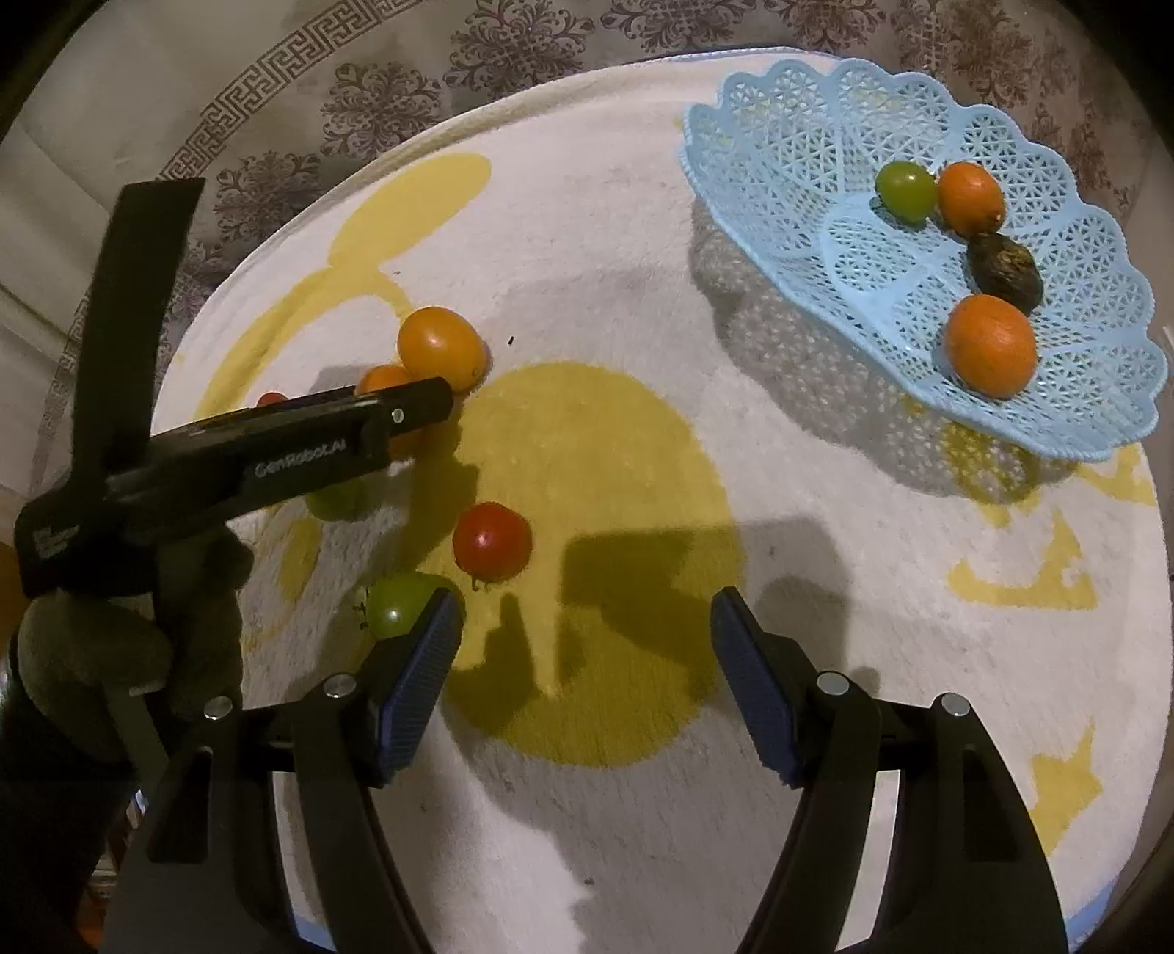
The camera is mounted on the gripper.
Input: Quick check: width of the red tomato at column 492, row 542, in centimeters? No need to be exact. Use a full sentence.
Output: A grasp on the red tomato at column 492, row 542 requires a jaw opening of about 3 centimeters.
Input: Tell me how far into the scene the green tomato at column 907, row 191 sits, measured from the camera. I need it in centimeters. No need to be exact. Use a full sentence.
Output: The green tomato at column 907, row 191 sits 13 centimeters from the camera.
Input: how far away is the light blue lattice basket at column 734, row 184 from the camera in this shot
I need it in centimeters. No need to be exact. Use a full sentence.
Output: Relative to the camera, the light blue lattice basket at column 734, row 184 sits at a depth of 14 centimeters.
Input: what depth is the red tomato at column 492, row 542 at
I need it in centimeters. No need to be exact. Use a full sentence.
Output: The camera is separated from the red tomato at column 492, row 542 by 15 centimeters.
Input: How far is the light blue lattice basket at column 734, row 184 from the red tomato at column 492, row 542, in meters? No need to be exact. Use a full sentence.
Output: The real-world distance between the light blue lattice basket at column 734, row 184 and the red tomato at column 492, row 542 is approximately 0.16 meters.
